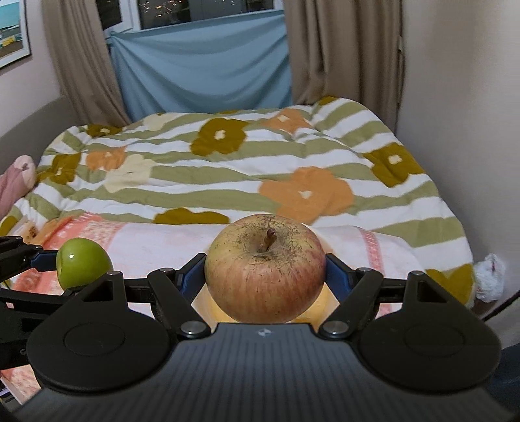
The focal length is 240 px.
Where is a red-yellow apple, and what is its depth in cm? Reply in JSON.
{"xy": [265, 268], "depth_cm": 10.8}
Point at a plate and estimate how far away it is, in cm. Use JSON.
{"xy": [203, 308], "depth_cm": 27.0}
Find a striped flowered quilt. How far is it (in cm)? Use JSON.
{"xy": [227, 169], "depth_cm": 83.5}
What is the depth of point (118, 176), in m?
0.883
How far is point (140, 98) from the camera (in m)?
1.409
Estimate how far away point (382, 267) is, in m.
0.308
